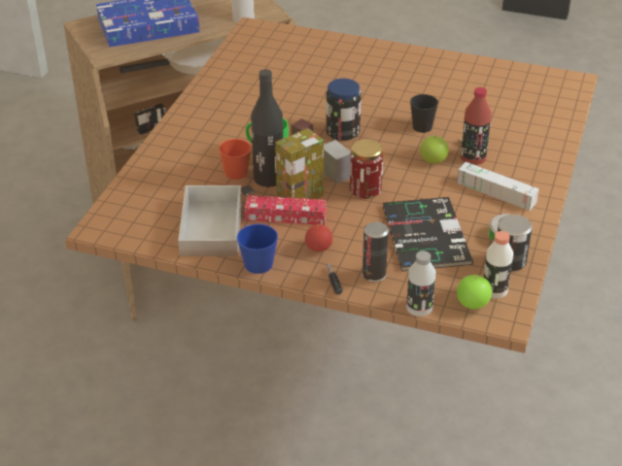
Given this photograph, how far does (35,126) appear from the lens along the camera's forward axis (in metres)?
4.45

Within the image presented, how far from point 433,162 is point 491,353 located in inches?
36.56

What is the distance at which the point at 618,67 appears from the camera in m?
4.79

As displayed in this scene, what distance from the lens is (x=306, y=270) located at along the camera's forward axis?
247.5 centimetres

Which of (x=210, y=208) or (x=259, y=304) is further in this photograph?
(x=259, y=304)

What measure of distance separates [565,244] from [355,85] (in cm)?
138.1

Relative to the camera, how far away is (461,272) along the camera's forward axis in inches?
97.18

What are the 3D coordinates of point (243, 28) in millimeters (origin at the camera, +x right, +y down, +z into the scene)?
(-202, -610, 3321)

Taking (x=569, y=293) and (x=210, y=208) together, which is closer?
(x=210, y=208)

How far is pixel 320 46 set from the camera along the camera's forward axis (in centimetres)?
323.9

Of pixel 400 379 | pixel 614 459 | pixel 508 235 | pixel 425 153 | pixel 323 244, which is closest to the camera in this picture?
pixel 508 235

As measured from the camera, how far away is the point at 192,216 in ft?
8.60

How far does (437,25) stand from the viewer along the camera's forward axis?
5075mm

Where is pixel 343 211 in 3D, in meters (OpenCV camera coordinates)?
(0.077, -0.052, 2.639)

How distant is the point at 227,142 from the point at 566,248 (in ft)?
5.21

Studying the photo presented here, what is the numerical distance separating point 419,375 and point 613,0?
2650 mm

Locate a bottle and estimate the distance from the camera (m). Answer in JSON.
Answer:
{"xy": [421, 285], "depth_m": 2.305}

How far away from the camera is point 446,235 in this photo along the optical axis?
2.55 m
